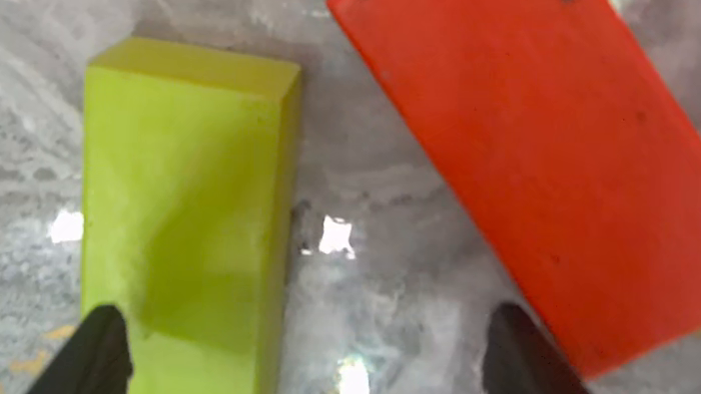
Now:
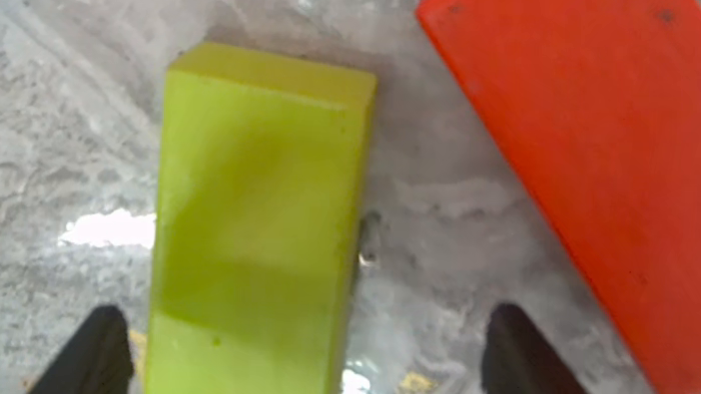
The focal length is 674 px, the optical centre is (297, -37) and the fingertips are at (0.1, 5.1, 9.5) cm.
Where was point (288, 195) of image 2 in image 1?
[213, 187]
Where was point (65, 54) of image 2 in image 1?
out of view
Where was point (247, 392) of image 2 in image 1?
[180, 384]
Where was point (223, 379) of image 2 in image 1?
[157, 372]
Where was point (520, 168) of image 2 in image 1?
[433, 152]
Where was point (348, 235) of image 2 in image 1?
[273, 226]
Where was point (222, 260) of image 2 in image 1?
[152, 254]
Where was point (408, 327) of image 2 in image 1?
[344, 314]
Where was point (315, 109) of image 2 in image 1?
[235, 101]
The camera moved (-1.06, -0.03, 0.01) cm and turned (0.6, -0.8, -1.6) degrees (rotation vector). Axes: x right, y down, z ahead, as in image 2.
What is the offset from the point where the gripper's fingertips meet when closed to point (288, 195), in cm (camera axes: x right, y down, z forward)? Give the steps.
Match in image 1: (213, 187)
Lens distortion: small
With the camera's turn undone = (213, 187) rotated by (-0.6, 0.8, 1.6) degrees = (216, 192)
Shift in x = 216 - 288 = -72 px
Pixels from centre = 216 - 297 = -81 px
Depth = (focal length × move right - pixels from centre × move ahead) / shift = (674 × (-1.06) - (-81) × 0.01) / (-72) = (-714.44 - (-0.81)) / (-72) = -713.63 / (-72) = 9.9 cm
Right of the camera ≈ -0.1 cm
Down from the camera ≈ 3.2 cm
Offset = (right, down, depth) - fingertips = (-0.1, 3.2, 9.9) - (0.1, 5.1, 9.5) = (-0.2, -1.9, 0.4) cm
Is that point where the fingertips would close? maybe
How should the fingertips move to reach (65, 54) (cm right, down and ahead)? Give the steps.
Match in image 1: out of view, so can't triangulate
Estimated depth ≈ 11.9 cm
Right of the camera = (x - centre x) × depth / focal length = (65 - 297) × 11.9 / 674 = -4.1 cm
Down from the camera = (y - centre y) × depth / focal length = (54 - (-37)) × 11.9 / 674 = 1.6 cm
Offset = (right, down, depth) - fingertips = (-4.1, 1.6, 11.9) - (0.1, 5.1, 9.5) = (-4.2, -3.5, 2.4) cm
Is that point where the fingertips would close? no
